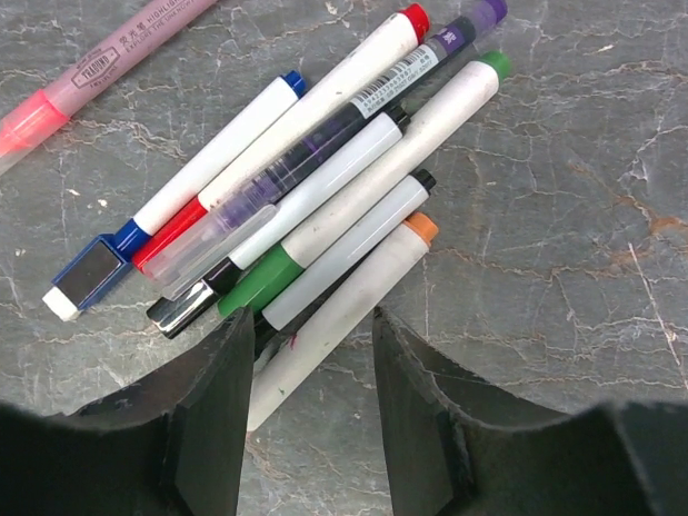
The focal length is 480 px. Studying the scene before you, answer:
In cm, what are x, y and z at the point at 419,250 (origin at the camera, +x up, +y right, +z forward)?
(0.2, 2.4, 15.7)

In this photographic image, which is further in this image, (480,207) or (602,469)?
(480,207)

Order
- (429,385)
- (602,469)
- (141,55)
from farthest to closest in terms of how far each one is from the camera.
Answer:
(141,55) → (429,385) → (602,469)

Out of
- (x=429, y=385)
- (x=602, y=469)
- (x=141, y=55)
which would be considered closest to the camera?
(x=602, y=469)

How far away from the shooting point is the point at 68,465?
41 millimetres

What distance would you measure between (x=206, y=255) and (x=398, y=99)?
8.0 cm

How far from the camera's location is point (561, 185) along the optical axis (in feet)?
0.547

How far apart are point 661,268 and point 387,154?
0.338ft

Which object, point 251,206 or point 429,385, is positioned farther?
point 251,206

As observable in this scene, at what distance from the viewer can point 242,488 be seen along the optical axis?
6.67 inches

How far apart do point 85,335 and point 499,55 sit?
6.72 inches

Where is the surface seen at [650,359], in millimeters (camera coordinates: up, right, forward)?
(-36, 107, 172)

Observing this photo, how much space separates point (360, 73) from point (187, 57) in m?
0.059

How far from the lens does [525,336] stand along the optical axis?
0.556 ft

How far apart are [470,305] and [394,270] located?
33 millimetres

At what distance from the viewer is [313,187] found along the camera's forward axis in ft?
0.505

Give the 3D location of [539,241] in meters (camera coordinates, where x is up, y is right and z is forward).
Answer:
(0.005, 0.067, 0.168)

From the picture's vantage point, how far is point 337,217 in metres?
0.154

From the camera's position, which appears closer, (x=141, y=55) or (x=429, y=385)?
(x=429, y=385)

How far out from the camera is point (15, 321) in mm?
162

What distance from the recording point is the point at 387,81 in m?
0.156

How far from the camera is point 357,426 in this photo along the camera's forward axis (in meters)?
0.169

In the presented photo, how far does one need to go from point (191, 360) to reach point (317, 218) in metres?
0.071
